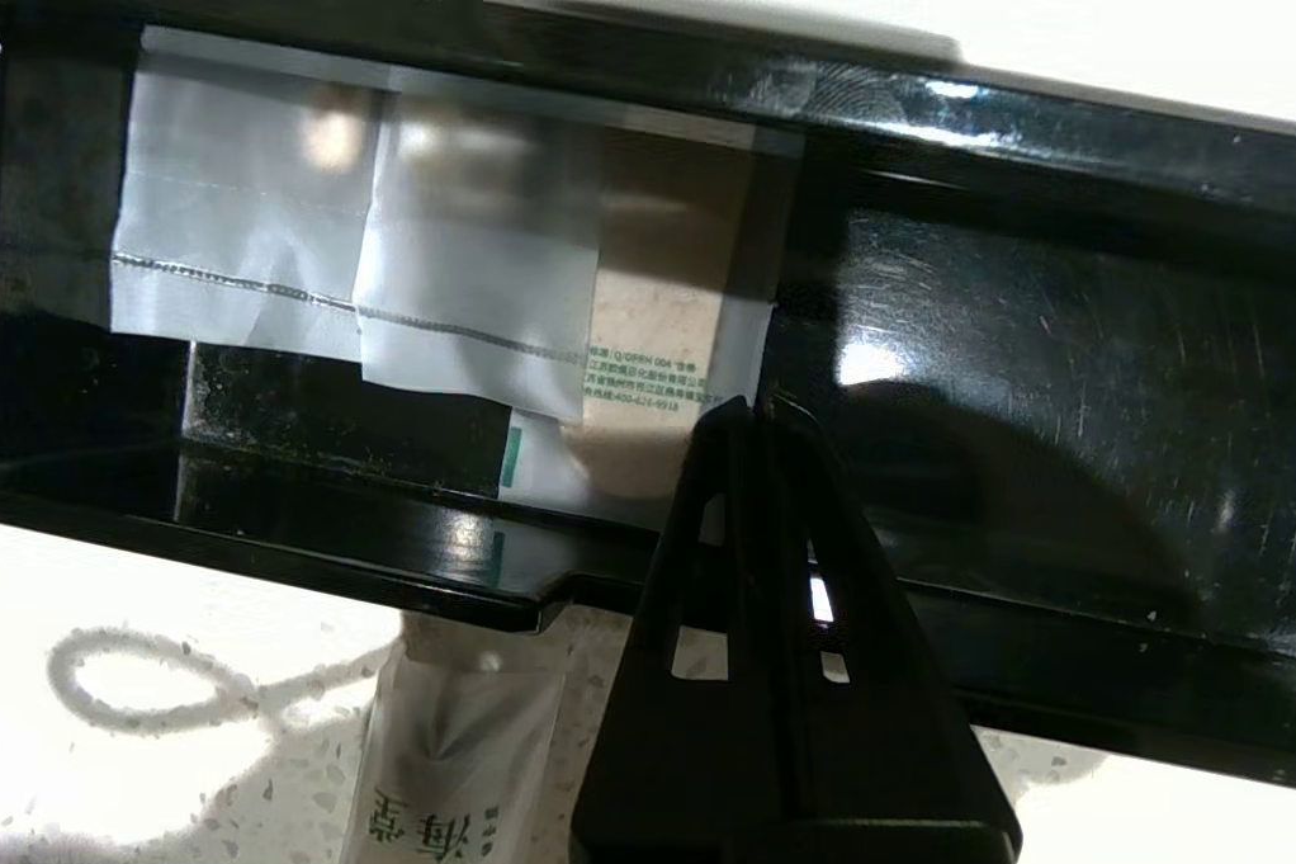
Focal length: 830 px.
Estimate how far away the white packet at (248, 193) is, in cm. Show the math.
Actual span: about 4.7 cm
Edges: (230, 344), (263, 72)
Span in pixels = sqrt((263 - 230)^2 + (344 - 72)^2) = 274 px
Depth = focal length * actual span / span in pixels = 830 * 4.7 / 274 = 14.2 cm
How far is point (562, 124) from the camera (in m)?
0.14
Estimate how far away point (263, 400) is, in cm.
14.8
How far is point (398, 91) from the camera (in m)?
0.14
